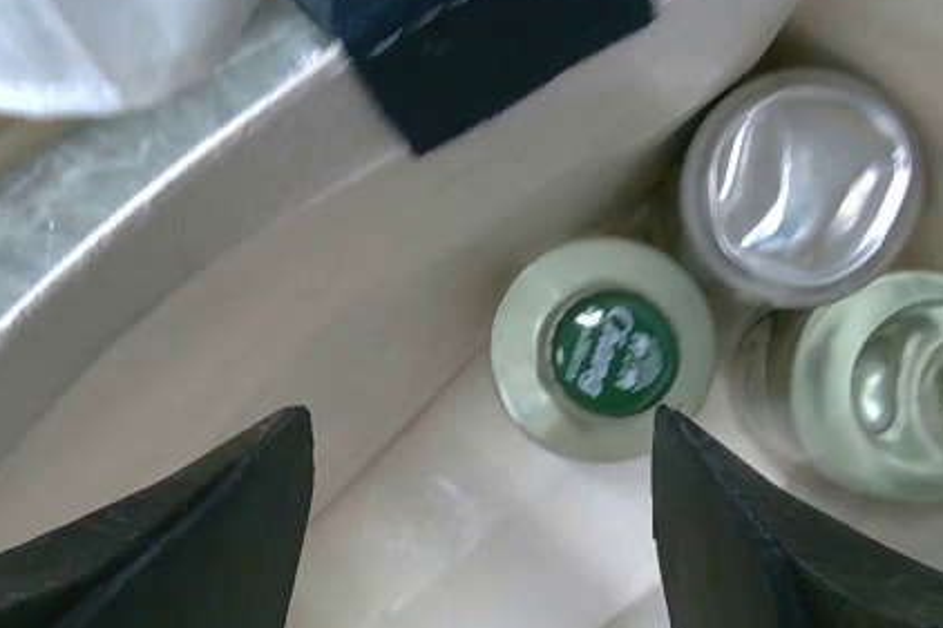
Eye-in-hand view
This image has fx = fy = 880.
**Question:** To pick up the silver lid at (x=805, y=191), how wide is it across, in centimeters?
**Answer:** 5.6cm

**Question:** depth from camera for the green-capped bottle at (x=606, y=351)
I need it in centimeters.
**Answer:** 18.2cm

